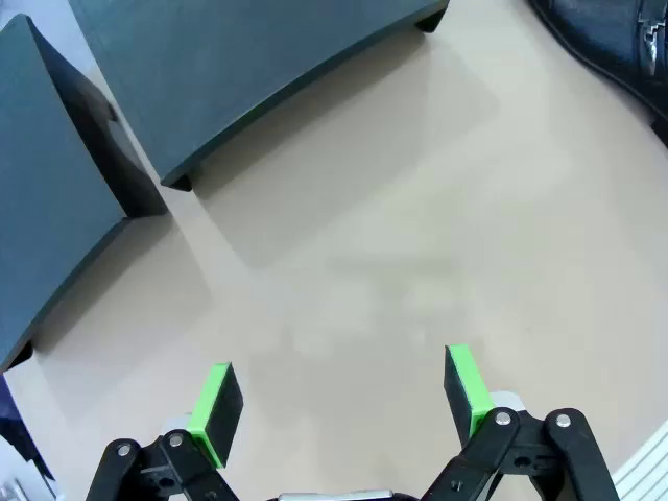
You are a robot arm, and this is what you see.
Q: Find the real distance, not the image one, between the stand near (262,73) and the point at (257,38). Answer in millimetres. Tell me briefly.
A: Between the stand near (262,73) and the point at (257,38), the distance is 25 mm.
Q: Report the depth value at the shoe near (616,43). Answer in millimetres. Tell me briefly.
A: The range from the camera to the shoe near (616,43) is 192 mm.
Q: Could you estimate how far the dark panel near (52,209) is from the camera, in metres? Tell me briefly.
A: In this image, the depth of the dark panel near (52,209) is roughly 0.211 m.
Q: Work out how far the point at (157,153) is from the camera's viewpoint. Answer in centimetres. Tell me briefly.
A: The point at (157,153) lies at roughly 20.9 cm from the camera.
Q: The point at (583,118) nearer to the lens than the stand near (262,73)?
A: No
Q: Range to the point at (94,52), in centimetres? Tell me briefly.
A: Measured from the camera, the point at (94,52) is 20.1 cm away.
